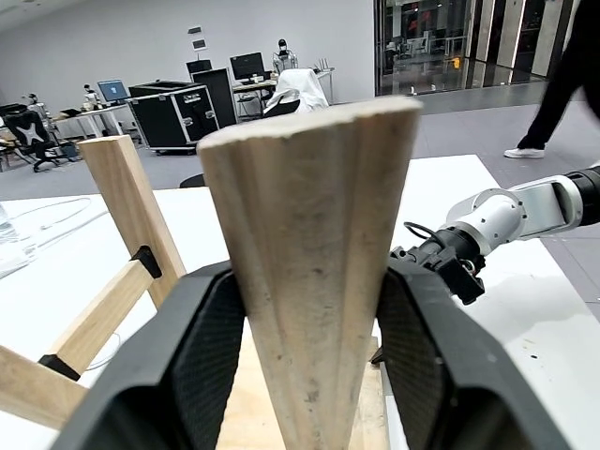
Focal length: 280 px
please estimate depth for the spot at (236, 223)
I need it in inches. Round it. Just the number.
3
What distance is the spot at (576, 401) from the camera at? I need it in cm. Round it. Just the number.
23
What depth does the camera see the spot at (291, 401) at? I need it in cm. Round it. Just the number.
10
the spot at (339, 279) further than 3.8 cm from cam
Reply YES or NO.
YES
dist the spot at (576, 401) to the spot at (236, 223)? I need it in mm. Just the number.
314
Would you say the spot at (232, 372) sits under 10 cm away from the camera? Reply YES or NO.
YES
